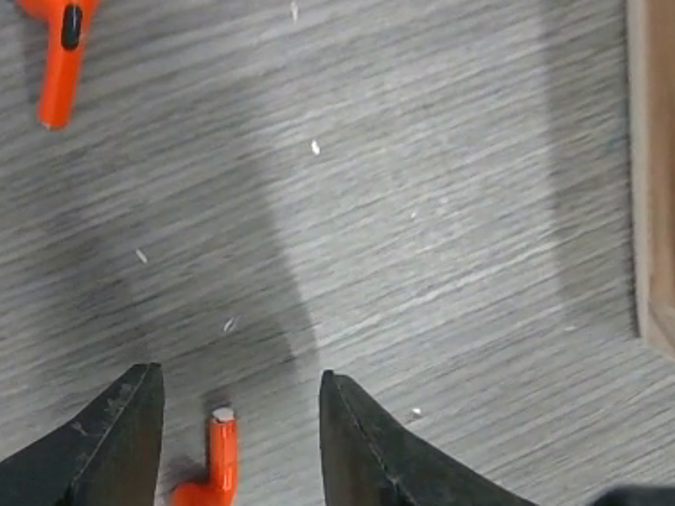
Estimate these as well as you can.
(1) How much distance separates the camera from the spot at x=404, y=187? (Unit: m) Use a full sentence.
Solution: The camera sees the spot at x=404, y=187 at a depth of 0.159 metres.
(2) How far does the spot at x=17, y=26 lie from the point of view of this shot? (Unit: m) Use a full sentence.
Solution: The image puts the spot at x=17, y=26 at a depth of 0.125 metres.
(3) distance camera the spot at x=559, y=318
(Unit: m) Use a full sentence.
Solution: The distance between the lens and the spot at x=559, y=318 is 0.181 metres.
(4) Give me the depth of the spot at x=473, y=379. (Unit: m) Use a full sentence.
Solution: The camera sees the spot at x=473, y=379 at a depth of 0.178 metres.
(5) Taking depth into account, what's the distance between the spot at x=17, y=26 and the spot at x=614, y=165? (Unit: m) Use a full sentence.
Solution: Going straight from the spot at x=17, y=26 to the spot at x=614, y=165 covers 0.134 metres.
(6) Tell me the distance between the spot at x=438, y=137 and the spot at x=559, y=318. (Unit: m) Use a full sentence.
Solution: The estimated distance from the spot at x=559, y=318 to the spot at x=438, y=137 is 0.058 metres.
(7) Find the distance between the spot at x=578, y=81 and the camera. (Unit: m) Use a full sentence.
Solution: The spot at x=578, y=81 is at a depth of 0.166 metres.
